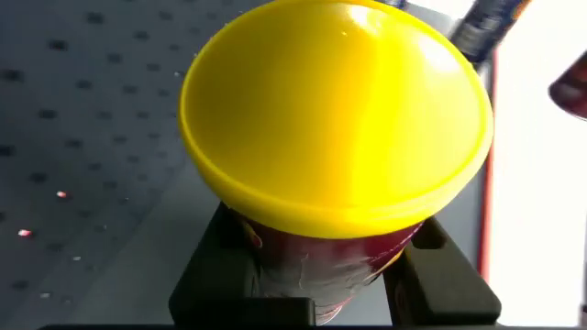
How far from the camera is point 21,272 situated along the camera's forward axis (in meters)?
0.19

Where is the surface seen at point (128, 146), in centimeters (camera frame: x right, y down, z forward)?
(-12.5, -1.8, 23.3)

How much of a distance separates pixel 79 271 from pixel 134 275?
0.126 ft

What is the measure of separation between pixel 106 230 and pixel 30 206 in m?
0.07

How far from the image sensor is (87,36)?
16.6 cm

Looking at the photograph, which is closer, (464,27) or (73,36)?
(73,36)

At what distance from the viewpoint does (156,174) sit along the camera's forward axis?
27.4cm

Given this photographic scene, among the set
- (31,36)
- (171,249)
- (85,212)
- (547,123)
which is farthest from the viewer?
(547,123)

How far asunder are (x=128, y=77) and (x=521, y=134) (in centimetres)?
43.0

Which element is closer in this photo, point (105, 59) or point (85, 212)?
point (105, 59)

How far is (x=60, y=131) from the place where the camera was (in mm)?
178

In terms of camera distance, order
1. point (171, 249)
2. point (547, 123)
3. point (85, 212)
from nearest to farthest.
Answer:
point (85, 212), point (171, 249), point (547, 123)

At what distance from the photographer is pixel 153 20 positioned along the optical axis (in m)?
0.20

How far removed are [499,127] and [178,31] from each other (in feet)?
1.23

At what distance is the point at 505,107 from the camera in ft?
1.28

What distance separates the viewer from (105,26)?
0.565 ft

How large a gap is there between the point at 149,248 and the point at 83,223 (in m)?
0.06

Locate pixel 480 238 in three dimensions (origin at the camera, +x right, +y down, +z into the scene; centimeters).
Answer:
(17.8, 6.5, 28.0)

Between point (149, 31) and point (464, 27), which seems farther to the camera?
point (464, 27)

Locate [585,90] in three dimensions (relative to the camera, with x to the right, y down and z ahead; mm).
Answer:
(293, -79, 297)

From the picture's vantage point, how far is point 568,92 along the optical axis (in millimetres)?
309

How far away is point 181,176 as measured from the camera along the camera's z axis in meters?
0.30

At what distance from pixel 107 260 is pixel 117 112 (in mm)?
129
